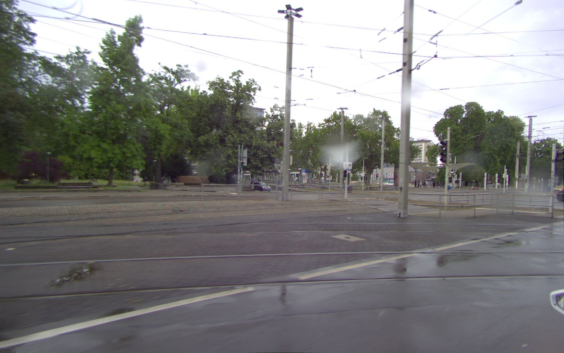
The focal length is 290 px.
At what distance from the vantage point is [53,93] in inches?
1193

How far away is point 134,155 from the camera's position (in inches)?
939

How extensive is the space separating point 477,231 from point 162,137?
954 inches

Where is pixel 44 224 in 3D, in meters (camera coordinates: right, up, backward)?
(-7.53, -1.39, -9.08)

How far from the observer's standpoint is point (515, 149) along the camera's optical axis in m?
71.4

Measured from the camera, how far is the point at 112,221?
9.75 metres

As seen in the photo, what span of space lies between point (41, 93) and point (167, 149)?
52.1 feet

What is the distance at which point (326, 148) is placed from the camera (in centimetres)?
5735

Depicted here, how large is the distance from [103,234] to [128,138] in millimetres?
19017

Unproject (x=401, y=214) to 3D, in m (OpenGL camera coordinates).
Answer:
(4.69, -1.35, -11.53)

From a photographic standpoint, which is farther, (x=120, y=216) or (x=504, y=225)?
(x=120, y=216)

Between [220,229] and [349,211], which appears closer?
[220,229]

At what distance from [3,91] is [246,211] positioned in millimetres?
21136

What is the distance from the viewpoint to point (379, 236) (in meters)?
7.63

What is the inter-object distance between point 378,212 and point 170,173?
96.6 ft

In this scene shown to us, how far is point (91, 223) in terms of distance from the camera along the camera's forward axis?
363 inches

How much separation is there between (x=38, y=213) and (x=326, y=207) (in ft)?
39.5

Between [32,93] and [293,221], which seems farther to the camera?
[32,93]

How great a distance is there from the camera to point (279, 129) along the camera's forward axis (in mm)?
36264

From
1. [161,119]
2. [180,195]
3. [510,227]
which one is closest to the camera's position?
[510,227]

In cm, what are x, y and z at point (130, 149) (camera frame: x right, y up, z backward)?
(-1241, 224, -2337)

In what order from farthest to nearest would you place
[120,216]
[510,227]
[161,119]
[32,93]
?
[32,93] → [161,119] → [120,216] → [510,227]

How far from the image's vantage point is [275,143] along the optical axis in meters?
36.3
